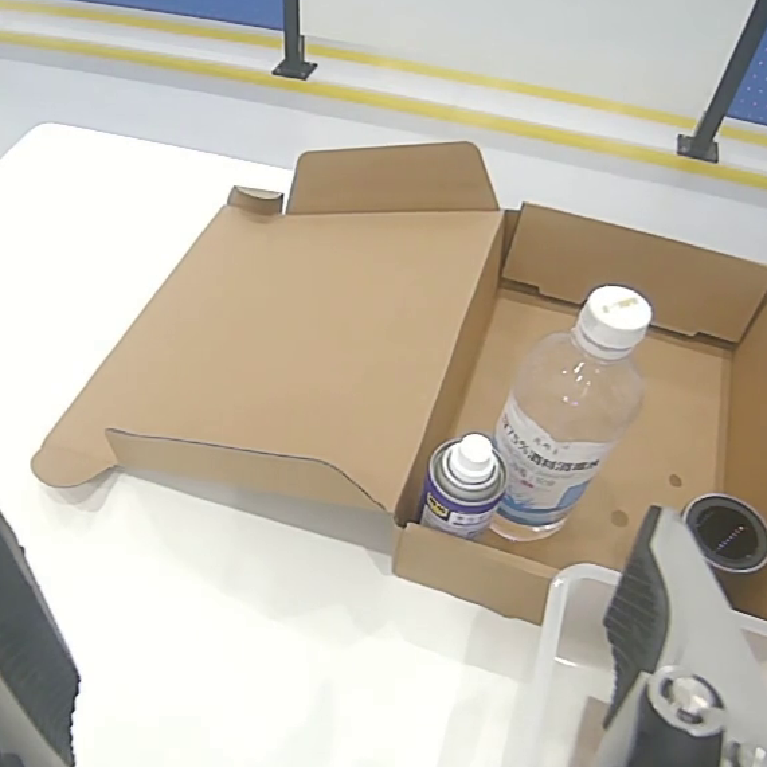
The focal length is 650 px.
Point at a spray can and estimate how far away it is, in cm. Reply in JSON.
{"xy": [464, 493], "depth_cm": 34.3}
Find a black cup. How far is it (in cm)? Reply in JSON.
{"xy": [730, 531], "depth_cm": 36.5}
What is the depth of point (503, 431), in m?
0.371
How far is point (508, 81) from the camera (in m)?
2.228
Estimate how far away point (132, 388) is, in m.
0.488
